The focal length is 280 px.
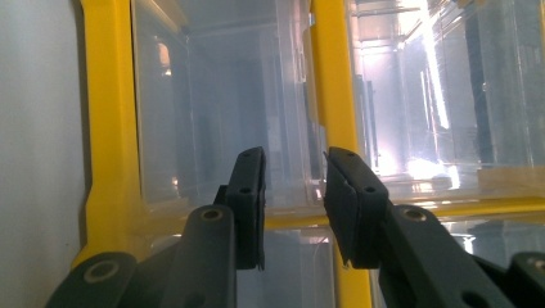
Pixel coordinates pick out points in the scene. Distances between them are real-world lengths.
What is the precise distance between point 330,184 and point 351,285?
37 mm

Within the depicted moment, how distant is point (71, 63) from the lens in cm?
12.1

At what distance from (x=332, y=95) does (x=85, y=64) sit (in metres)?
0.11

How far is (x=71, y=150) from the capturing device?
0.384ft

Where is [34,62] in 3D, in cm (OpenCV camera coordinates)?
(-8.9, -3.5, 10.4)

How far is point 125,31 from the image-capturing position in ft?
0.40

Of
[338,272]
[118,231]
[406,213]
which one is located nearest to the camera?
[406,213]

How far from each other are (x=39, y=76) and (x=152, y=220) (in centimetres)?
7.0

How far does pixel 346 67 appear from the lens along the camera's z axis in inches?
4.38

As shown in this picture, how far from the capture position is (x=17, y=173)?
0.09 meters

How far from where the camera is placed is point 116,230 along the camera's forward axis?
0.11 meters

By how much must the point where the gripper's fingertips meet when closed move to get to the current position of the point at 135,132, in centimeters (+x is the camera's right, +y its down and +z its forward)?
(-6.7, -1.7, 0.6)

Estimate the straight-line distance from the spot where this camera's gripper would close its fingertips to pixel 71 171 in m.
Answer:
0.09

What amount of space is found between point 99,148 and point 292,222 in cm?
8.6

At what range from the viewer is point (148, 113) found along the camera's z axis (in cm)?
11.7

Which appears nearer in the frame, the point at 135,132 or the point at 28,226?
the point at 28,226

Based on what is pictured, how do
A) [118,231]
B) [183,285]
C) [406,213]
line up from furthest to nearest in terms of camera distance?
[118,231], [406,213], [183,285]

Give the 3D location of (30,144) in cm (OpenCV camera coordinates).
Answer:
(-8.7, -0.4, 10.0)

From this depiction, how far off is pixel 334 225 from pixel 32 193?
4.19 inches

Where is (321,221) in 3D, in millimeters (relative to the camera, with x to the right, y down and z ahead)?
(17, 22, 92)

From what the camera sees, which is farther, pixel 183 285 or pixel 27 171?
pixel 27 171

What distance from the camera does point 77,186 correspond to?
119 mm

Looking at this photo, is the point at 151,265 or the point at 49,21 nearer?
the point at 151,265

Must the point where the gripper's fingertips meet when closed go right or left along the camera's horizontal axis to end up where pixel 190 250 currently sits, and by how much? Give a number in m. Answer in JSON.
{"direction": "left", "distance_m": 0.026}

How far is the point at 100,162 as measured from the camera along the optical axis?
4.57 inches

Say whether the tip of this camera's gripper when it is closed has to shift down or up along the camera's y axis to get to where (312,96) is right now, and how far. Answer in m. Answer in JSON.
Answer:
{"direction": "up", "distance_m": 0.031}

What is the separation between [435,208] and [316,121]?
50 millimetres
